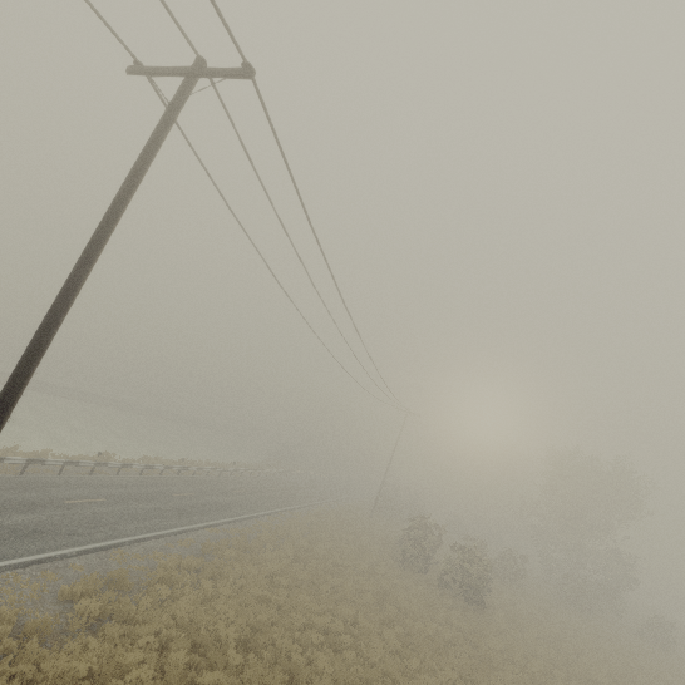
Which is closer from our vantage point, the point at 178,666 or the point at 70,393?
the point at 178,666

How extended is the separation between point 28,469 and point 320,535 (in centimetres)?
1751

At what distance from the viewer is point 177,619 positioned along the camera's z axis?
40.1 feet

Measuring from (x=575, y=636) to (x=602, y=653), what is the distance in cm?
313

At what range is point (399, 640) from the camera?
15518 mm

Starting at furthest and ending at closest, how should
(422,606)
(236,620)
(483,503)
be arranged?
(483,503) → (422,606) → (236,620)

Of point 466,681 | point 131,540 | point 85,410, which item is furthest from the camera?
point 85,410

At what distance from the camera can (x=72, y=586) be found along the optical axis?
38.3ft

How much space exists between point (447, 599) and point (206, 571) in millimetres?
14708

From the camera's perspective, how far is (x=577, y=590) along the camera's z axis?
33105 millimetres

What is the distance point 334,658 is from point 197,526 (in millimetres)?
10747

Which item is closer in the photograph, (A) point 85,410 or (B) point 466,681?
(B) point 466,681

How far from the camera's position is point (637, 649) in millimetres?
27102

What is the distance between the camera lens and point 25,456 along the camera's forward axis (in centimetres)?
2191

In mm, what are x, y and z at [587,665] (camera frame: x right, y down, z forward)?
(12776, 16832, 20509)

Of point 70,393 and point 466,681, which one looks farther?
point 70,393

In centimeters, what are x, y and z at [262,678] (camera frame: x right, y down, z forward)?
(-205, 875, 1049)

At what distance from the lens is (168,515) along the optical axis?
68.4 feet

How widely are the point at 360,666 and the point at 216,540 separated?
9.68m

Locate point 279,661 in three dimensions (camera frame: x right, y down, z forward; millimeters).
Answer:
(-1885, 9671, 12176)

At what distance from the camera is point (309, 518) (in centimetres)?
3014

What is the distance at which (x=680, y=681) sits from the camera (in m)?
22.8
